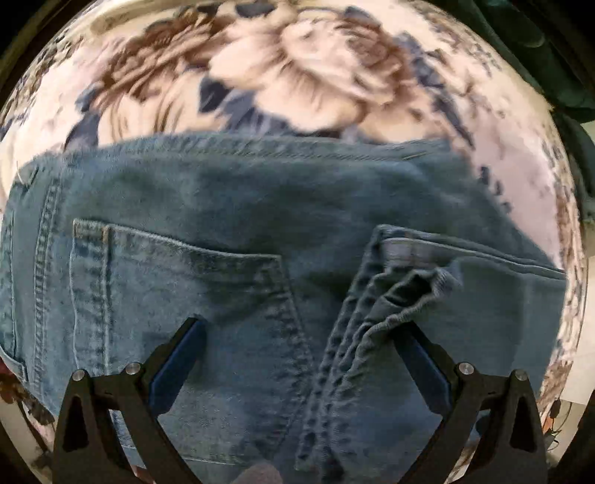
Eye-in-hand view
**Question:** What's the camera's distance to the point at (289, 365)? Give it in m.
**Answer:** 0.095

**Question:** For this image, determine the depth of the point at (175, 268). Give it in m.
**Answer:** 0.091

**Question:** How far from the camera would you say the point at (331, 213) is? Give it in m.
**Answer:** 0.096

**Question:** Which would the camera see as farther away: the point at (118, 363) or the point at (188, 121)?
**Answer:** point at (188, 121)

